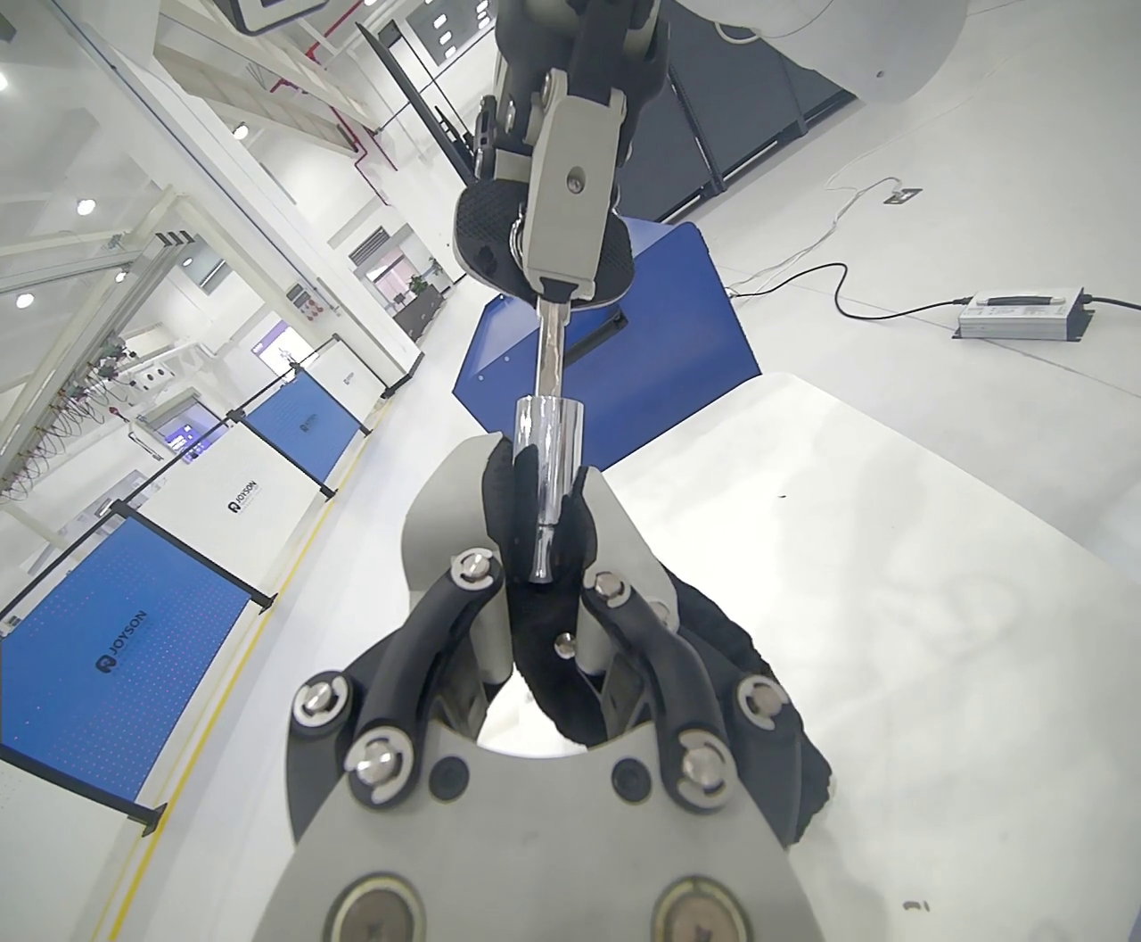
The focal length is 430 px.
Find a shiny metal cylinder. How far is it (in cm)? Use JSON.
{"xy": [548, 423], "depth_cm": 12.4}
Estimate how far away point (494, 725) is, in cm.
40.1
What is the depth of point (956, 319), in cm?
120.8
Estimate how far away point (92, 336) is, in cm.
449.7
